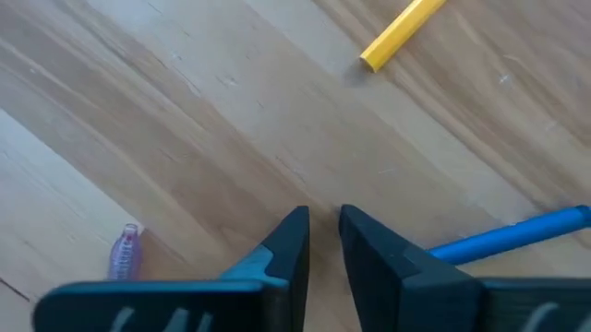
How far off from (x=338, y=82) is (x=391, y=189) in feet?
0.134

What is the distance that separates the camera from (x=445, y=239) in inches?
4.09

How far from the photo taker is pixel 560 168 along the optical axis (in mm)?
99

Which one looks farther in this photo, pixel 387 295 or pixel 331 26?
pixel 331 26

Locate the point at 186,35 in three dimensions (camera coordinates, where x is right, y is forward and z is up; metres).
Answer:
(-0.039, 0.101, 0.045)

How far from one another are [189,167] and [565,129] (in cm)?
12.7

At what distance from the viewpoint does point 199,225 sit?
108 mm

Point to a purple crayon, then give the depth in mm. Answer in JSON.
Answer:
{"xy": [125, 251], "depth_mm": 106}

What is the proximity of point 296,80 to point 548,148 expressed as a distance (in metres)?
0.087

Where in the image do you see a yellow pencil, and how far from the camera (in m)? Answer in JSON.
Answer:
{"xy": [401, 33], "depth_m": 0.094}

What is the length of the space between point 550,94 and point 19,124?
184 millimetres

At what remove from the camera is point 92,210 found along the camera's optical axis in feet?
0.360

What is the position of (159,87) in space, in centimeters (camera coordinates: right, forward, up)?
(-4.9, 10.3, 2.8)

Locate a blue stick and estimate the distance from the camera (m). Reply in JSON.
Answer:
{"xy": [508, 234], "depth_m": 0.099}

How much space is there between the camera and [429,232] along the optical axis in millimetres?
104

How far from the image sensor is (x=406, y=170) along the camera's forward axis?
102mm

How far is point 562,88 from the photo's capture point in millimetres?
96

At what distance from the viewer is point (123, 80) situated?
0.104 metres

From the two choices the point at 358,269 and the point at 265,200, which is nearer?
the point at 358,269
